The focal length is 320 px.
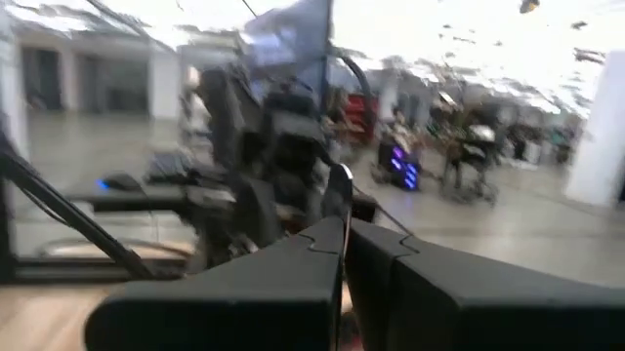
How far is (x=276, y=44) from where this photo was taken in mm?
1065

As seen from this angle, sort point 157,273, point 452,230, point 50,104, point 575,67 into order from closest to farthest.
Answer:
point 157,273, point 452,230, point 50,104, point 575,67

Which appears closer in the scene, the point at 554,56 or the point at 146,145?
the point at 146,145

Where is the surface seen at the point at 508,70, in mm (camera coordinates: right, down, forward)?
(2934, -1588, 4717)

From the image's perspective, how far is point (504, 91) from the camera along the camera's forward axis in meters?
4.786

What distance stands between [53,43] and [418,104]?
197.95 inches

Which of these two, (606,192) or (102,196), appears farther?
(606,192)

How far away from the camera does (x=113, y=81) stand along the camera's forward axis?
4.280 meters

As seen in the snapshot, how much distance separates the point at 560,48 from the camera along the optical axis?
4.588 m

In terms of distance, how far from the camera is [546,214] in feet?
14.002

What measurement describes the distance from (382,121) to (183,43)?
303.6 cm

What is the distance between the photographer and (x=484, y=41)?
459.2 cm

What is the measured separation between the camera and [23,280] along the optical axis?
56.2 centimetres

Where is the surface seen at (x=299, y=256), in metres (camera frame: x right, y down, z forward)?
(-0.002, 0.016, 0.063)

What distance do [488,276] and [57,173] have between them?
377.2 centimetres

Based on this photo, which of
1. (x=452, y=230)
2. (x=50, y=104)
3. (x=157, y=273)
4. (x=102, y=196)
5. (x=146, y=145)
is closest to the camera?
(x=157, y=273)

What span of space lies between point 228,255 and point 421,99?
4.776 meters

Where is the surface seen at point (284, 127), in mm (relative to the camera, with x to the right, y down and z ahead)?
(-25, -46, 294)

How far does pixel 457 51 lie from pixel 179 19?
12.840ft

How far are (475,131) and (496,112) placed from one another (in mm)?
444

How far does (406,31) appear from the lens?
4.586 meters

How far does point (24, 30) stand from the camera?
12.597 ft

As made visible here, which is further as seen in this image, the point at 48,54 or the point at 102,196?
the point at 48,54
